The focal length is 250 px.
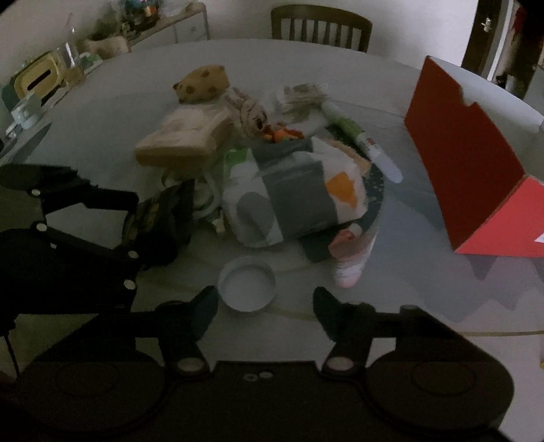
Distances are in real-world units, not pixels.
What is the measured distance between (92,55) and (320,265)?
2.929 feet

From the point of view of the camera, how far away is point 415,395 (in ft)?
0.13

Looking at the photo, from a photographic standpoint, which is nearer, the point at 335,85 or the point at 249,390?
the point at 249,390

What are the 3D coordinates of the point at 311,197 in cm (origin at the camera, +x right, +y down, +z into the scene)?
(3.1, -2.7, 17.9)

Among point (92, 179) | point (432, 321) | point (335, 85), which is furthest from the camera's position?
point (335, 85)

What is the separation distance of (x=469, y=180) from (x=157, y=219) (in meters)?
0.25

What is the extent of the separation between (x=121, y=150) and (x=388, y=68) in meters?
0.54

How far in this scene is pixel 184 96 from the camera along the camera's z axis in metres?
0.31

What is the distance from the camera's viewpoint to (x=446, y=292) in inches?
7.17

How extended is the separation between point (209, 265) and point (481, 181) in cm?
23.1

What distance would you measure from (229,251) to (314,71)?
375 millimetres

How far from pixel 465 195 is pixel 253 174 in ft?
0.59

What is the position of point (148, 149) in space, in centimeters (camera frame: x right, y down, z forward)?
(-10.9, -7.8, 20.3)

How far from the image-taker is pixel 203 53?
0.45m

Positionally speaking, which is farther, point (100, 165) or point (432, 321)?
point (100, 165)

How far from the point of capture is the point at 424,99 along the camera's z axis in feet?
0.70

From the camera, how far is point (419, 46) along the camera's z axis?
0.76 meters

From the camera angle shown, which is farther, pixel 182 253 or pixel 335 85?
pixel 335 85

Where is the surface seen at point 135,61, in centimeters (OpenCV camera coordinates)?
(-35.2, -45.9, 48.4)

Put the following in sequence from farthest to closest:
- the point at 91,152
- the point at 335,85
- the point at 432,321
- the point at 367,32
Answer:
the point at 367,32 → the point at 335,85 → the point at 91,152 → the point at 432,321

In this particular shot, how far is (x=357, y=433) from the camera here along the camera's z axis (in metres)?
0.03

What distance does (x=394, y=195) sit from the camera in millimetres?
237

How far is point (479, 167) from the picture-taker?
0.467 feet
